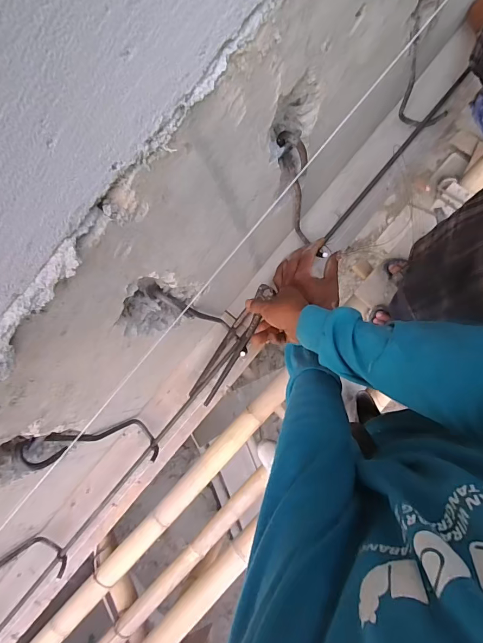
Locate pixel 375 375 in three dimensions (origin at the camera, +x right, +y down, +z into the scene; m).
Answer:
(0.138, 0.056, 0.387)

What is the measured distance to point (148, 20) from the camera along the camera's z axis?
183 mm

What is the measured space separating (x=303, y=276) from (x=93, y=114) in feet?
1.31

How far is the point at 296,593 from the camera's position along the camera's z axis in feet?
0.88

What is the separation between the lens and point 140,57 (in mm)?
193

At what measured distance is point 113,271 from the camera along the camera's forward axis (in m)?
0.30

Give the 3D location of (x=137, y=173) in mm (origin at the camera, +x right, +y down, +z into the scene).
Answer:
(-70, -99, 251)

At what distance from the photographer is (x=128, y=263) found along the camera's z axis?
309 millimetres

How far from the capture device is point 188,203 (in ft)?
1.05

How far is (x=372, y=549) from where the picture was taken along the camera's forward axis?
28.6 cm

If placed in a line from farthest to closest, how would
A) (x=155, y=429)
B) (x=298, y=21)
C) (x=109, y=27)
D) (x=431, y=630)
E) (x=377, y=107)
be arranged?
(x=155, y=429)
(x=377, y=107)
(x=298, y=21)
(x=431, y=630)
(x=109, y=27)

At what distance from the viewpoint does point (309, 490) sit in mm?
360

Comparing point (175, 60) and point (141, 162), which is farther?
point (141, 162)

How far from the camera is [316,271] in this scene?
0.64 meters

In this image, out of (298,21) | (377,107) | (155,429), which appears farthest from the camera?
(155,429)

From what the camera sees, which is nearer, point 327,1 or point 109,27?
point 109,27

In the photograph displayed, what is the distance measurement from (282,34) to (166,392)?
1.679 ft

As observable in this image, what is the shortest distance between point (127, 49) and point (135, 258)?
6.07 inches

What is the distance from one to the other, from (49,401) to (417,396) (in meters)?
0.35

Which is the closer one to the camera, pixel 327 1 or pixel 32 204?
pixel 32 204

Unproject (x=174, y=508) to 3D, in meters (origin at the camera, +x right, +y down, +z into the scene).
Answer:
(-0.219, 0.612, 1.227)

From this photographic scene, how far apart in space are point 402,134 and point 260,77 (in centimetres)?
44.1

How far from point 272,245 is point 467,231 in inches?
10.61
